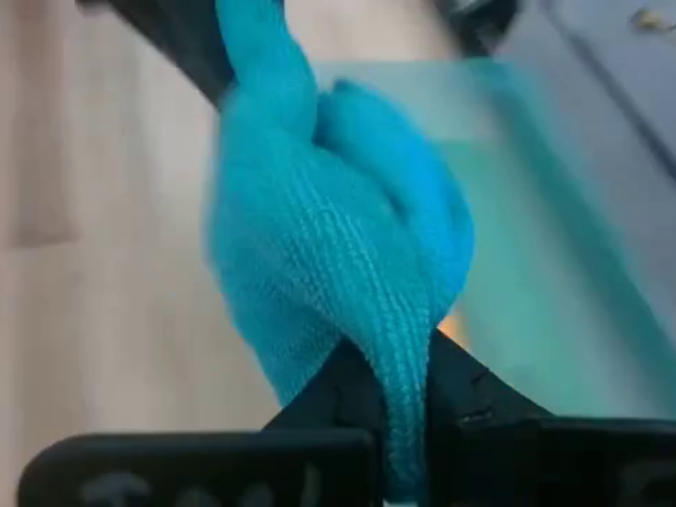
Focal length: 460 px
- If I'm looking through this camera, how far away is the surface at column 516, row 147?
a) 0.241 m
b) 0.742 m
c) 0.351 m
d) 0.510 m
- c
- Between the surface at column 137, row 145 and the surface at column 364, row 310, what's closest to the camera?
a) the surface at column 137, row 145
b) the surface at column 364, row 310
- b
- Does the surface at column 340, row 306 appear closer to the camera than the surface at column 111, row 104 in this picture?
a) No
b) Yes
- b
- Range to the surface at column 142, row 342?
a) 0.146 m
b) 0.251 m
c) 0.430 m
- b
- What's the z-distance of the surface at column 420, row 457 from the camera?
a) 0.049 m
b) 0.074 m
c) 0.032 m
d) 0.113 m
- b
